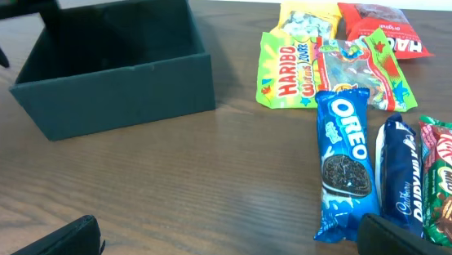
how far is the KitKat bar at (443, 221) away from the gripper tips
8.2 in
How far forward along the gripper's pointing direction does the Oreo pack at (349, 195) sit relative to the gripper's fingertips?
3.6 in
Q: lateral offset of the Oreo pack at (349, 195) from the end effector's fingertips.
3.7 in right
